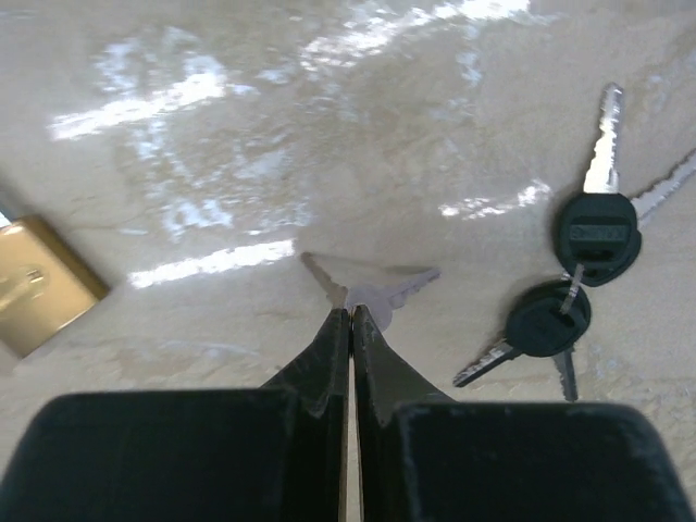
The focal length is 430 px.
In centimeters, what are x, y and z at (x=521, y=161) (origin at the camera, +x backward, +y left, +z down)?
(-15.7, -6.1, -3.9)

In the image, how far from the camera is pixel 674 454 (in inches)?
8.05

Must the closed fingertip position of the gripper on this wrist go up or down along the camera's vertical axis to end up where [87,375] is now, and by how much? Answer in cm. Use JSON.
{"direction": "down", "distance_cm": 3.7}

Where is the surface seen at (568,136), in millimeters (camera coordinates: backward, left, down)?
(-152, -76, -47)

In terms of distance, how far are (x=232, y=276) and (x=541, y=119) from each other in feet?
0.447

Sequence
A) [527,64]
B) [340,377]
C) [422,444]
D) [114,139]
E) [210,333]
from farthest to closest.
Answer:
[210,333] > [114,139] > [527,64] > [340,377] > [422,444]

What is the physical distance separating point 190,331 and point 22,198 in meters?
0.089

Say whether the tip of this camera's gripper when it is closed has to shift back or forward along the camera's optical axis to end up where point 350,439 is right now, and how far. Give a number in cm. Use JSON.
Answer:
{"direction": "back", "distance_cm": 4.9}

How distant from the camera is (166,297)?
19.1cm

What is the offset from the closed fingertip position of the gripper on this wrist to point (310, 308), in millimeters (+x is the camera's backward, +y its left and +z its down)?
(-38, 19, 0)

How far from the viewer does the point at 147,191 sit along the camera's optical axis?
0.172 meters

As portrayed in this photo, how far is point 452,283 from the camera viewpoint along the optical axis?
17.8cm

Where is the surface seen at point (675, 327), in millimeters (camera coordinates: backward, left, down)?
(-178, -135, 25)

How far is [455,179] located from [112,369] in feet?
0.608

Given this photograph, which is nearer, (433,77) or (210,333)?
(433,77)

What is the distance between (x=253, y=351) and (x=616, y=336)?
16.1cm

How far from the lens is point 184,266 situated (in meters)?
0.185

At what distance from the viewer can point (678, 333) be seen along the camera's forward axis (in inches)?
7.05

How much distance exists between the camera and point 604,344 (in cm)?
18.4

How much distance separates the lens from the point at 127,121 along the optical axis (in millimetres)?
162

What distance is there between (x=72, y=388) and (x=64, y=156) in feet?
0.397

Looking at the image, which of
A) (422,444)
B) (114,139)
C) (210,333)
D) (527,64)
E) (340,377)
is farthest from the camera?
(210,333)

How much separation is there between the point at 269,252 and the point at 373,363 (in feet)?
0.323

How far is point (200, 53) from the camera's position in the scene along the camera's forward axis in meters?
0.151

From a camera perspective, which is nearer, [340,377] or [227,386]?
[340,377]

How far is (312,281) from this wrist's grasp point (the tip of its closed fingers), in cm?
3.9

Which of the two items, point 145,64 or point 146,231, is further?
point 146,231
